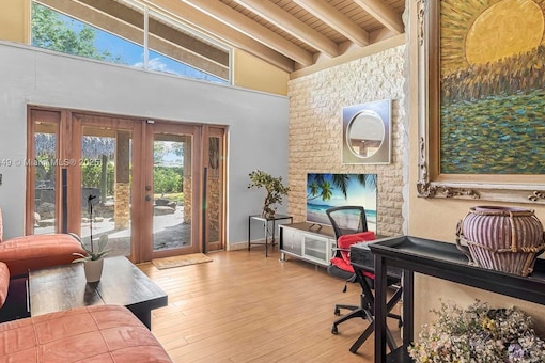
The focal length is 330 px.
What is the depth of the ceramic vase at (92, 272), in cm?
239.8
